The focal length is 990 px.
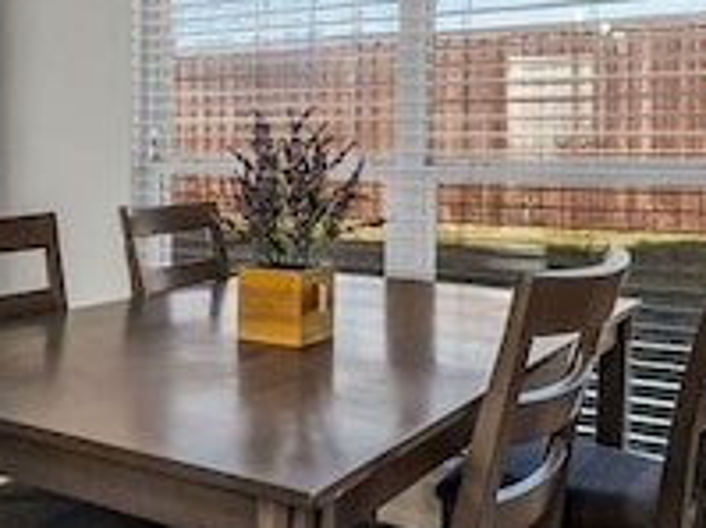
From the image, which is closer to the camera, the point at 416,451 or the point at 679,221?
the point at 416,451

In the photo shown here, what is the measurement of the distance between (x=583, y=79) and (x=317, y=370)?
1.30m

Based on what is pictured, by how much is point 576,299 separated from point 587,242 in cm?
135

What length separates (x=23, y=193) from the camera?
3.33 meters

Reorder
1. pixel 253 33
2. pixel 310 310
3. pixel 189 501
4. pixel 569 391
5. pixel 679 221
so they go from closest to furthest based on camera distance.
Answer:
pixel 189 501 < pixel 569 391 < pixel 310 310 < pixel 679 221 < pixel 253 33

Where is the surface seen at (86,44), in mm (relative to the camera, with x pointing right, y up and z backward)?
(-886, 728, -3140)

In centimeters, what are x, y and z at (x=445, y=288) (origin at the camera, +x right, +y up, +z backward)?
(21, -5, -249)

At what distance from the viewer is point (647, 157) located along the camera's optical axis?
250 cm

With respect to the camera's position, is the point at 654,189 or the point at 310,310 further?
the point at 654,189

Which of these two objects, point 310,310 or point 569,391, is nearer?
point 569,391

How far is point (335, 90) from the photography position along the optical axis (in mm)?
2868

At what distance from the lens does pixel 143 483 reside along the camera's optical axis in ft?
3.93

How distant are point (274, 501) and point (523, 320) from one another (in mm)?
360

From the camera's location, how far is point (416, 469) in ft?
4.33

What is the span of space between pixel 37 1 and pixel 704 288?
2220 millimetres

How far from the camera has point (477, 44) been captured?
2.66 metres

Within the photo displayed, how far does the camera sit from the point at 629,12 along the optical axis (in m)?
2.48

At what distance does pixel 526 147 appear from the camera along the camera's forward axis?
8.65 ft

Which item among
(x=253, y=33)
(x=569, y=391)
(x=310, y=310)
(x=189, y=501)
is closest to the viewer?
(x=189, y=501)

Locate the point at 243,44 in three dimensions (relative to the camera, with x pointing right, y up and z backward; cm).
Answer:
(-35, 68, -299)

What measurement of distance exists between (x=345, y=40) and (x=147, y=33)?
2.29ft

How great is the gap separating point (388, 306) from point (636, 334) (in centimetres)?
72

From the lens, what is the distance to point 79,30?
3.15 meters
